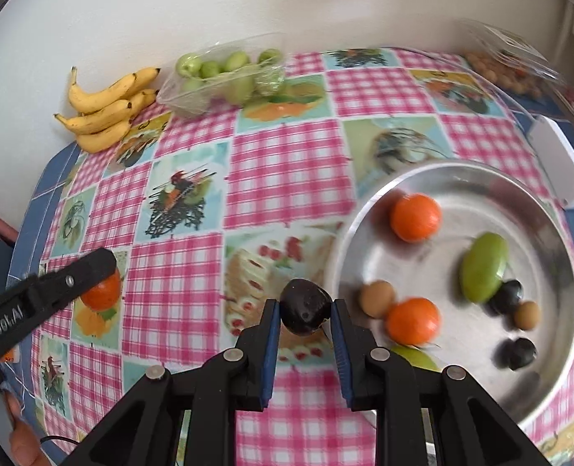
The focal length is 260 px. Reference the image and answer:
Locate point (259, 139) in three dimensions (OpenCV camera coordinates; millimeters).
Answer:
(-32, -107, 278)

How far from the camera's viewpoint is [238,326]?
0.647 ft

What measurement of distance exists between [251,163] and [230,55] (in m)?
0.226

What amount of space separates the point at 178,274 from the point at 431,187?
0.803 feet

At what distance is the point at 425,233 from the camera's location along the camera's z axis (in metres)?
0.168

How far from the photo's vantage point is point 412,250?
0.625ft

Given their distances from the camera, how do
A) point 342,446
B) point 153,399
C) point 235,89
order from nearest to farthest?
point 153,399 < point 342,446 < point 235,89

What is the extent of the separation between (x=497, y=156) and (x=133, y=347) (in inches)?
17.47

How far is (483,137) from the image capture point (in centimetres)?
21.9

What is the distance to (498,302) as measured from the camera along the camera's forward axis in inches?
5.59

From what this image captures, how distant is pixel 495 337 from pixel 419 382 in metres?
0.155

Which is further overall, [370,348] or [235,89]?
[235,89]

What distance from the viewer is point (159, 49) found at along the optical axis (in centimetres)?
32.8

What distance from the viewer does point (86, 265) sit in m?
0.108

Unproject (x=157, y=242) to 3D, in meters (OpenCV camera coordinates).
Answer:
(-0.141, 0.009, 0.252)

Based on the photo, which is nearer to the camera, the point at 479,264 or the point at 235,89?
the point at 479,264

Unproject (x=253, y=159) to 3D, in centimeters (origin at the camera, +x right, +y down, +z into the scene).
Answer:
(-3.7, -8.0, 26.6)

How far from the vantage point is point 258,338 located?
86mm

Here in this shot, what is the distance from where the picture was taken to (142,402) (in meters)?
0.051

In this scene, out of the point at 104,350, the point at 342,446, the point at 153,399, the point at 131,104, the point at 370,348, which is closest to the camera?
the point at 153,399

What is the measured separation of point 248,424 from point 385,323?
136mm

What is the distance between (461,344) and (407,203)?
12.0 centimetres

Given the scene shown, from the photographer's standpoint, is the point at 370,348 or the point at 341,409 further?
the point at 341,409
